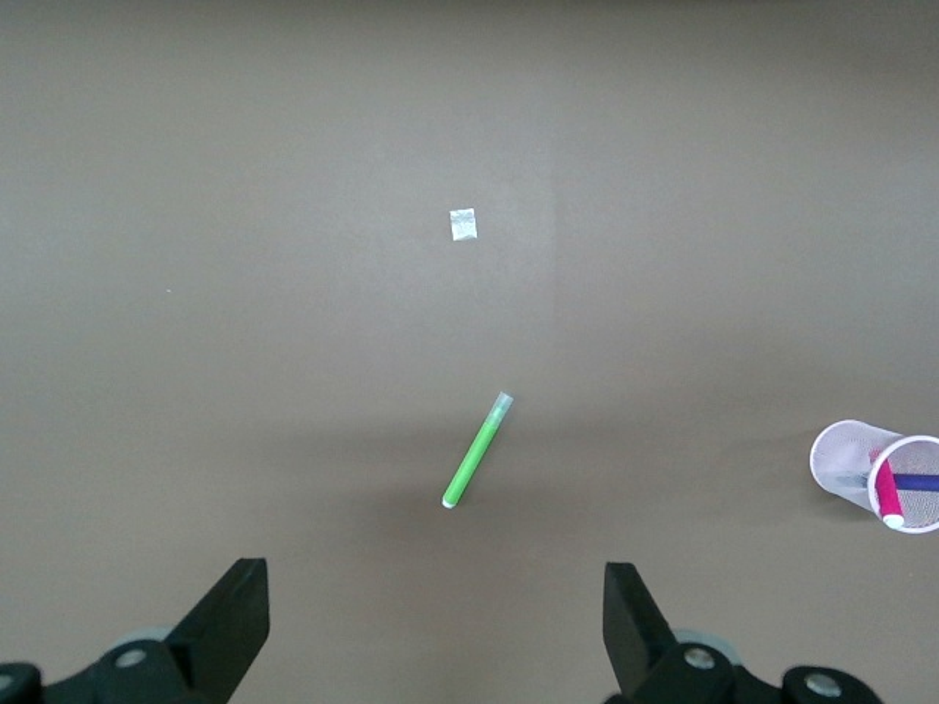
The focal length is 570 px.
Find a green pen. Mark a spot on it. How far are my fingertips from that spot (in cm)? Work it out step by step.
Where the fingertips would meet: pixel (438, 573), depth ≈ 16.4 cm
Green pen: pixel (474, 455), depth ≈ 58.1 cm
Ahead = object depth − fingertip depth = 58.1 − 16.4 = 41.7 cm
Right of the fingertips ≈ 1.1 cm
Down from the fingertips ≈ 3.7 cm
Straight-line distance = √(ahead² + right² + down²) = √(41.7² + 1.1² + 3.7²) = 41.9 cm
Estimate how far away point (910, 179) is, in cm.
57.0
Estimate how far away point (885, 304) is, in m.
0.583
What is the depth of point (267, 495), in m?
0.588
